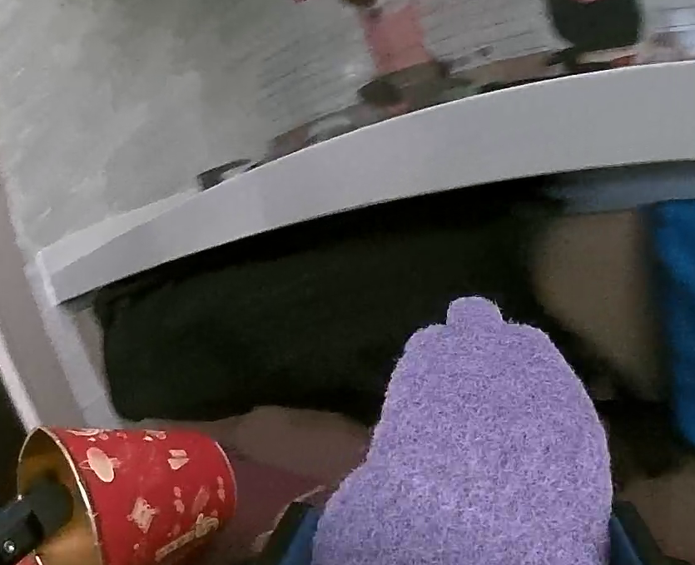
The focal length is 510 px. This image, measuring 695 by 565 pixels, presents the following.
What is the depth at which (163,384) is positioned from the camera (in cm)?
61.3

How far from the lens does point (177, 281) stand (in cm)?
56.0

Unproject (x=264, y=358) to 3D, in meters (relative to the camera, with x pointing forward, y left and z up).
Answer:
(0.470, 0.078, -0.068)

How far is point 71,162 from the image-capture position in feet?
2.90

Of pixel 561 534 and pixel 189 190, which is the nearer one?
pixel 561 534

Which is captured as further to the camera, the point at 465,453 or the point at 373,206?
the point at 373,206

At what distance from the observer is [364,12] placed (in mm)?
935

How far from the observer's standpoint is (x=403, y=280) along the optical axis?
356 millimetres

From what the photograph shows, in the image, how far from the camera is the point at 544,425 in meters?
0.11

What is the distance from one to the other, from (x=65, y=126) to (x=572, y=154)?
957 mm

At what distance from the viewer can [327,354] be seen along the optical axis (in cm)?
40.9

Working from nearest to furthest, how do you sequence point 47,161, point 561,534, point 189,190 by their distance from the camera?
point 561,534 < point 47,161 < point 189,190

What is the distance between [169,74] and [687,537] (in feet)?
3.98

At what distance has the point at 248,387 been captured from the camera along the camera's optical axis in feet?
1.73

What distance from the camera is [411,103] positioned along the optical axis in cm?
94.0

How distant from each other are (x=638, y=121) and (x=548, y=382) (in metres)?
0.17

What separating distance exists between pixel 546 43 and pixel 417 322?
2.099ft

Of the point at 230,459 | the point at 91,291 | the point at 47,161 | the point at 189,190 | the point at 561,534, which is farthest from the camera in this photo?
the point at 189,190

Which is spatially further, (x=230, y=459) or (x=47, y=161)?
(x=47, y=161)

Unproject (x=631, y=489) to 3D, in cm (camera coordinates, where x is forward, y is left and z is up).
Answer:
(30.3, -20.0, -14.5)

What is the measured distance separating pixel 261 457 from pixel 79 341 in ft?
1.65

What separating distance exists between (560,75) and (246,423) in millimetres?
704

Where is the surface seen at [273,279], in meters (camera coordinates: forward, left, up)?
(0.447, 0.065, 0.004)
